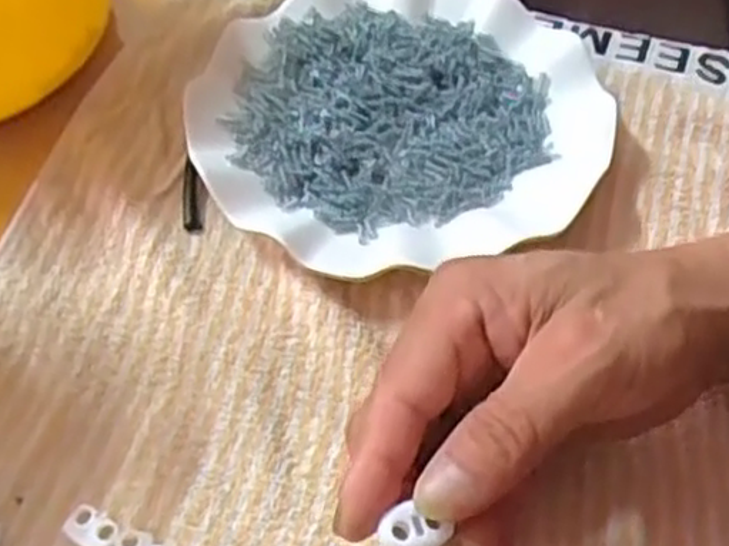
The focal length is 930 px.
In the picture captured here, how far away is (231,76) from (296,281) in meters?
0.115

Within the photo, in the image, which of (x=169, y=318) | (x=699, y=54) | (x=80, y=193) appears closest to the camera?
(x=169, y=318)

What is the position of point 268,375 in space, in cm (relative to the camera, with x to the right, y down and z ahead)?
(-3.6, 3.9, 35.4)

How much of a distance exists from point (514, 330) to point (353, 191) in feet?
0.476

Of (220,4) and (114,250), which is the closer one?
(114,250)

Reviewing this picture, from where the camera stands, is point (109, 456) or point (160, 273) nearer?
point (109, 456)

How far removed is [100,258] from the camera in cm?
39.4

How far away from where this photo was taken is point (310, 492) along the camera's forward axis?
1.072 feet

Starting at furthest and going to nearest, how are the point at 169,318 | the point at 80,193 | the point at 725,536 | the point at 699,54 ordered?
the point at 699,54, the point at 80,193, the point at 169,318, the point at 725,536

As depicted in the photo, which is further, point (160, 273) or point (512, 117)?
point (512, 117)

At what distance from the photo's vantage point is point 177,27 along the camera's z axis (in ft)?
1.565

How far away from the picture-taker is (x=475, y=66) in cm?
44.2

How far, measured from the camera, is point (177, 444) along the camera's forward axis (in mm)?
340

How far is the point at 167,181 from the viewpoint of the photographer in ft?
1.363

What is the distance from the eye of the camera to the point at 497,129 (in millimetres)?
420

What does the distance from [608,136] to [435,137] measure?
77 mm

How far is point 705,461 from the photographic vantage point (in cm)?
32.9

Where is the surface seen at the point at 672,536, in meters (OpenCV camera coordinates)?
(0.107, 0.092, 0.312)

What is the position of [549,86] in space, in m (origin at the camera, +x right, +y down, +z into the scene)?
(0.087, -0.087, 0.430)

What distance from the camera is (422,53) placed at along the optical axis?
1.463 ft

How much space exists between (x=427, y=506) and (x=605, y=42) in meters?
0.306

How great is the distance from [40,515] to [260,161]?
0.165 meters
